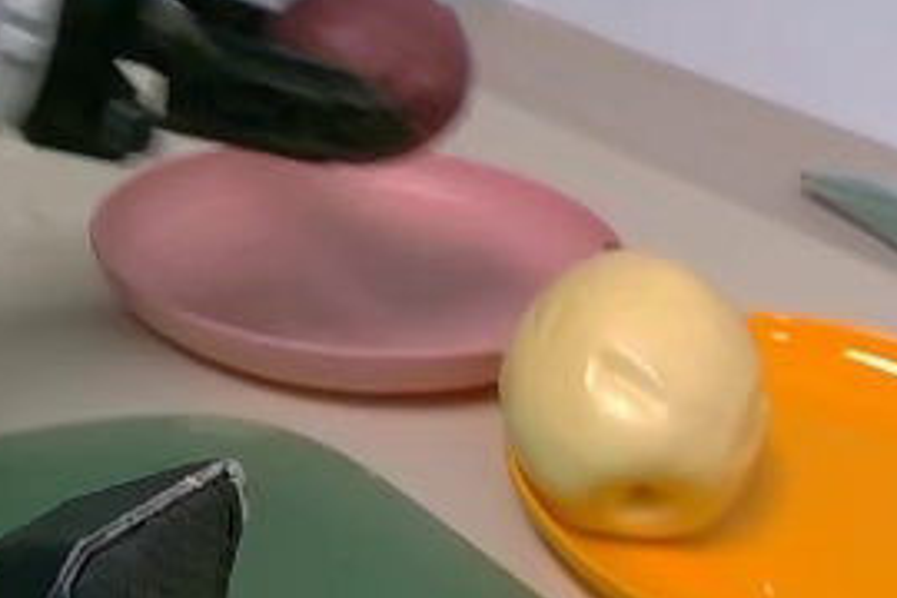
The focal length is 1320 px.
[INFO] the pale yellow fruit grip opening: 2.9 in
